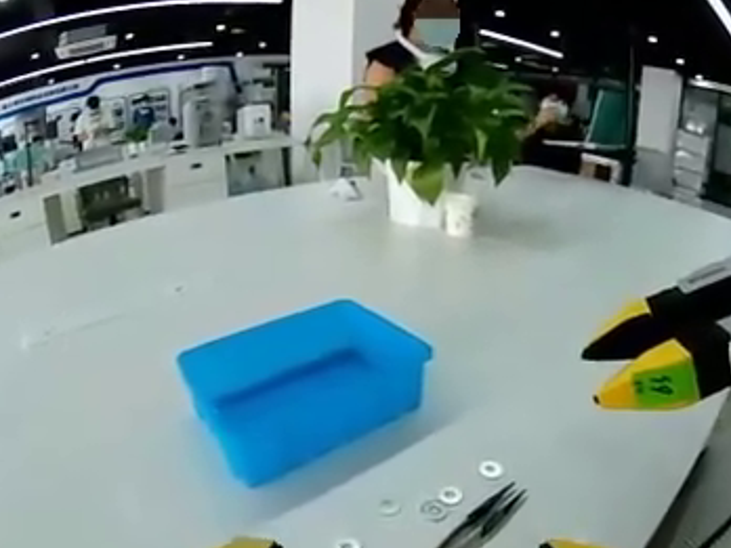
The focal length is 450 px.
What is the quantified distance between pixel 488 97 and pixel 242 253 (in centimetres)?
47.9

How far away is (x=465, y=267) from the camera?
633 millimetres

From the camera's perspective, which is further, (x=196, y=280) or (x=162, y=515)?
(x=196, y=280)

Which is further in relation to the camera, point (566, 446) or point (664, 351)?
point (566, 446)

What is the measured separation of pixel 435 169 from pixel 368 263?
20.1cm

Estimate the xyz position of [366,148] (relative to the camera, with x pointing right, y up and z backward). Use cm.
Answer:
(-0.1, 23.5, -80.2)

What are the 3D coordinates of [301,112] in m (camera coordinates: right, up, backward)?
(-0.556, 1.384, -3.585)

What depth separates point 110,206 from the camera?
3.160m

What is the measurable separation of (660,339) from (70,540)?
0.381 metres

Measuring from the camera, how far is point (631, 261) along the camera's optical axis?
685mm

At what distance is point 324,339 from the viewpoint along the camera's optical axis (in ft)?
1.308

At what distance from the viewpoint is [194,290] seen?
0.578 meters

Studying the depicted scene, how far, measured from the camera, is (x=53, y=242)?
220.5 cm

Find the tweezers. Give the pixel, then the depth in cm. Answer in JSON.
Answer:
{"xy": [452, 544], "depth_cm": 21.4}

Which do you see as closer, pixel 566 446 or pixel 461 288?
pixel 566 446

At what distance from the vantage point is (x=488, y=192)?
3.978ft

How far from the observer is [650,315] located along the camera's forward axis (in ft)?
0.655

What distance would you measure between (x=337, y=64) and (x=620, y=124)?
2233 mm
